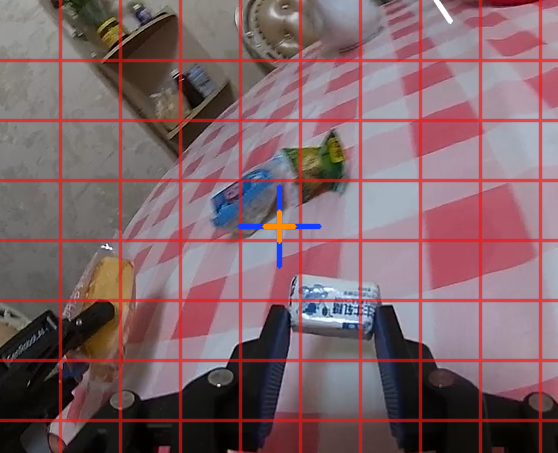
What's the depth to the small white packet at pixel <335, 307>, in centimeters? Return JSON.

{"result_cm": 12.0}

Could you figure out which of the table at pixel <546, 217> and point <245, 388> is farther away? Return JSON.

{"result": "table at pixel <546, 217>"}

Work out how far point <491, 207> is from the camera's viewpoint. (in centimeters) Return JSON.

{"result_cm": 14.8}

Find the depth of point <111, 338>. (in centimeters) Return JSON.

{"result_cm": 21.4}

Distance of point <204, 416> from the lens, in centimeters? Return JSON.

{"result_cm": 6.6}

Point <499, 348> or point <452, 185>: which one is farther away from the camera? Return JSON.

{"result": "point <452, 185>"}

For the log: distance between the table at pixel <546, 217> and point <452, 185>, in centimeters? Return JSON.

{"result_cm": 6.4}

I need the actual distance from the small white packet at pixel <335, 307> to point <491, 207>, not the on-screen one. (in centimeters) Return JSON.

{"result_cm": 10.1}

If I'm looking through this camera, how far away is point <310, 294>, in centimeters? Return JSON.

{"result_cm": 12.4}

